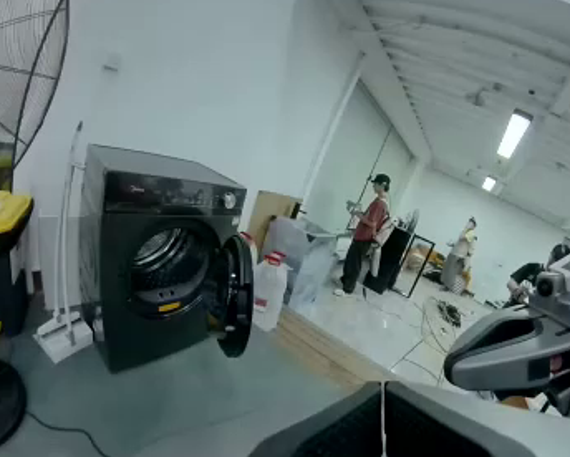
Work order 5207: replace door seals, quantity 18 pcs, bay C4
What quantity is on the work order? The work order lists a quantity of 18 pcs.
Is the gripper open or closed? Closed
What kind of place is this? It is a large indoor room with white walls, like a workshop or warehouse.
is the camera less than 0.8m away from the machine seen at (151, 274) No.
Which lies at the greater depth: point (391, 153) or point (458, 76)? Point (391, 153).
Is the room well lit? Yes, the room is brightly lit, with lights on the ceiling.
